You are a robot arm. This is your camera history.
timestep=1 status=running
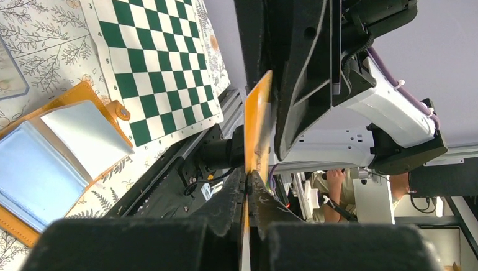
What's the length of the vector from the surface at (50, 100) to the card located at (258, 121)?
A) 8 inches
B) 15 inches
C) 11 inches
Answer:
C
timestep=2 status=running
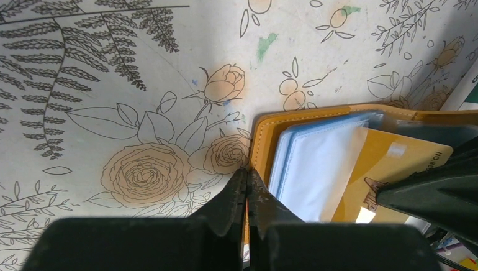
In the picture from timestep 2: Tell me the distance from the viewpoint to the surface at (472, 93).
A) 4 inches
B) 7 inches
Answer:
B
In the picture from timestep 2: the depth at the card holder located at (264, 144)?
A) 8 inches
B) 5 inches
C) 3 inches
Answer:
B
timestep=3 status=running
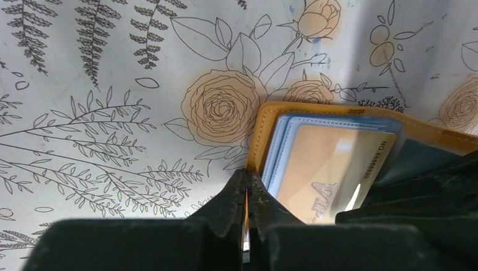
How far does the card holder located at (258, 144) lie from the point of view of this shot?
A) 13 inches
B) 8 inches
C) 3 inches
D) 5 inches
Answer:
D
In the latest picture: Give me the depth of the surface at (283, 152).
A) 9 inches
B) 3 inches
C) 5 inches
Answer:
C
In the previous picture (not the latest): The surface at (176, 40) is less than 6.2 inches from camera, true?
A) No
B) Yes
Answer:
B
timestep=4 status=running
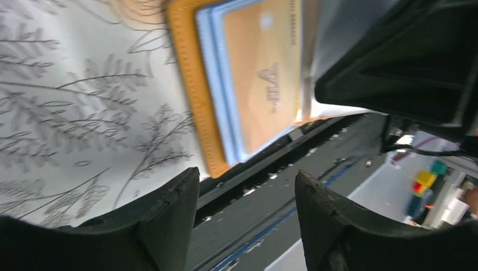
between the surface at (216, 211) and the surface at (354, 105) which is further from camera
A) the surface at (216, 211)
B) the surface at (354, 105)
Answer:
A
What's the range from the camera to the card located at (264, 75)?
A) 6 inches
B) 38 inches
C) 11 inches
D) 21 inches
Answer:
A
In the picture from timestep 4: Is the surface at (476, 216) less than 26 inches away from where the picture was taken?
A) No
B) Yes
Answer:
A
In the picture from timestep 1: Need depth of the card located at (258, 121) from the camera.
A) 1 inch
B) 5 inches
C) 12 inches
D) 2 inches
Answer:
B
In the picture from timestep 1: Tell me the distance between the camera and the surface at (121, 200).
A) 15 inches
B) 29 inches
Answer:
A
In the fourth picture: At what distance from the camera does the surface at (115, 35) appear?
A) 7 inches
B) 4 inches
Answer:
B
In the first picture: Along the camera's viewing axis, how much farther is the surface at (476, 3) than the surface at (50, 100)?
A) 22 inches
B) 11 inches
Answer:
B
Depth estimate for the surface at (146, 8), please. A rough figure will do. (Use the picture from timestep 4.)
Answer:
4 inches
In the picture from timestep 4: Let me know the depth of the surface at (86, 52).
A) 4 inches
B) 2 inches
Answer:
A
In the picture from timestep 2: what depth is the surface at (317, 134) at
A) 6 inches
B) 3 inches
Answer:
A
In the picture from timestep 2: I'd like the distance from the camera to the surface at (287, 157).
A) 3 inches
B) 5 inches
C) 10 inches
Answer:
B
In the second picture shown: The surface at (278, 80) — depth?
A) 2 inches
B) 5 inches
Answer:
B
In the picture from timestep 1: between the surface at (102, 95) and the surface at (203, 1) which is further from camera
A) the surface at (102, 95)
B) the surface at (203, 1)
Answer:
B
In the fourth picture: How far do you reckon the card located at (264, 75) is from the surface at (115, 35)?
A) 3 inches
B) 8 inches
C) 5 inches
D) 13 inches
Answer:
A
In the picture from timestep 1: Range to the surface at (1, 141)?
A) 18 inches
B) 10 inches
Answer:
B
